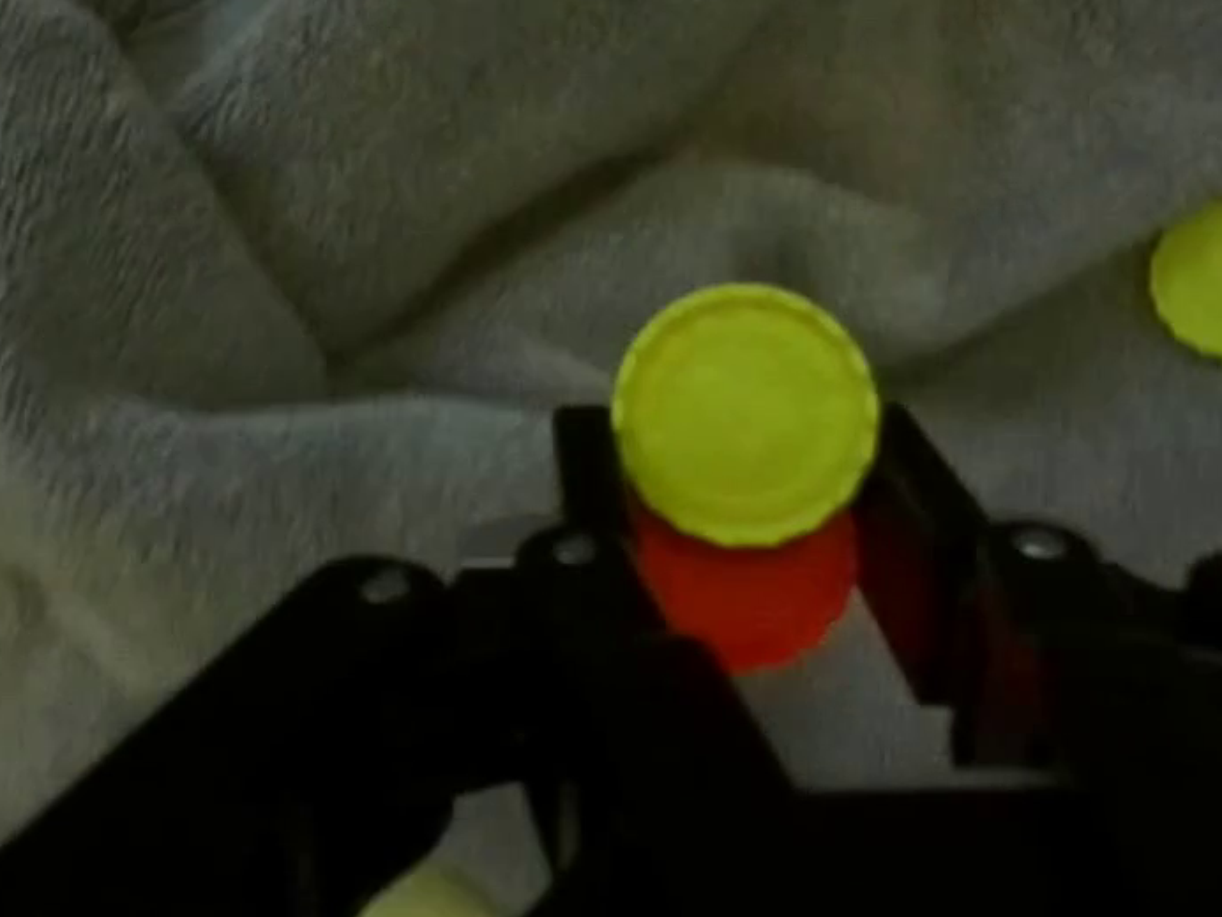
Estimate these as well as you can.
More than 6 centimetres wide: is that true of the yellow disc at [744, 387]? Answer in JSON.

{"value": false}

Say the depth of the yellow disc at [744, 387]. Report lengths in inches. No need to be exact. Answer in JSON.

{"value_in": 6}

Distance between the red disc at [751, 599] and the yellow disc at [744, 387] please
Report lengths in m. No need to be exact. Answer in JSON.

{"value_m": 0.03}

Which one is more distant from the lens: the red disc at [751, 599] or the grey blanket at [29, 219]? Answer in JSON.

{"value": "grey blanket"}

